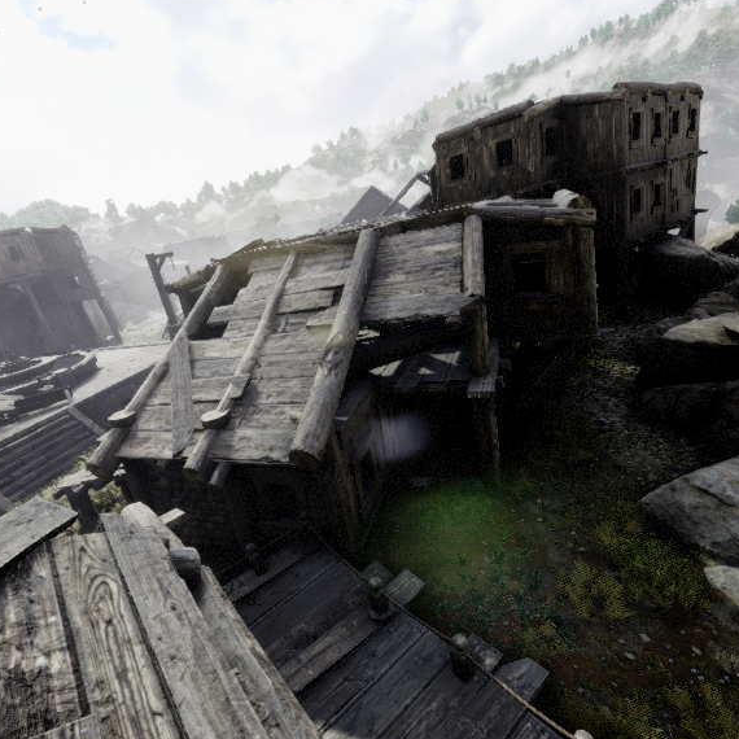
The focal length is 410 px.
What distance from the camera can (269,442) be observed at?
710 centimetres

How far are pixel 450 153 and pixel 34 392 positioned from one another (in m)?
20.7

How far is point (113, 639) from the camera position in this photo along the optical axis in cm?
254

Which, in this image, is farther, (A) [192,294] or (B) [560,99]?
(B) [560,99]

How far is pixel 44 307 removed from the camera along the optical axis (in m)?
31.1

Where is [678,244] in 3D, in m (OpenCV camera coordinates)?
(13.27, -5.37, 18.37)

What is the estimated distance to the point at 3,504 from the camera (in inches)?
470

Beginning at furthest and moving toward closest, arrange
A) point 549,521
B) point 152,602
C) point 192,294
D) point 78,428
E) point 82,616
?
point 78,428 > point 192,294 > point 549,521 > point 152,602 > point 82,616

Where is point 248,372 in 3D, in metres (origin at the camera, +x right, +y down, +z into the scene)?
(-2.52, 0.07, 8.50)

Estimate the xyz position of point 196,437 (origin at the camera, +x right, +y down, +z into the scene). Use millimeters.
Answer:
(-3313, 1302, 7795)

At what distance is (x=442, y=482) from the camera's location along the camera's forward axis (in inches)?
369

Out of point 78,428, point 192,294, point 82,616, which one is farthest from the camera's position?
point 78,428

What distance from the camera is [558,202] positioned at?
11.0 metres

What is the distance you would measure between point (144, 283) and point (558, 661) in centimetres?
7067

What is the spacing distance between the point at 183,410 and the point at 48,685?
6.51m

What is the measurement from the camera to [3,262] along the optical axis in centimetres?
2786

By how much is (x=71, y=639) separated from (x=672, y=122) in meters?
25.5

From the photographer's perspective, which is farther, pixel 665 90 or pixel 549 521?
pixel 665 90

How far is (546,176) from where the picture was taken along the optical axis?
17.1 metres

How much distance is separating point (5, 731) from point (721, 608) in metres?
8.24

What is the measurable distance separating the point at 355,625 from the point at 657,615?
4.48 m

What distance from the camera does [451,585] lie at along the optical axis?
23.5 ft

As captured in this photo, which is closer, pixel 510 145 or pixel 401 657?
pixel 401 657
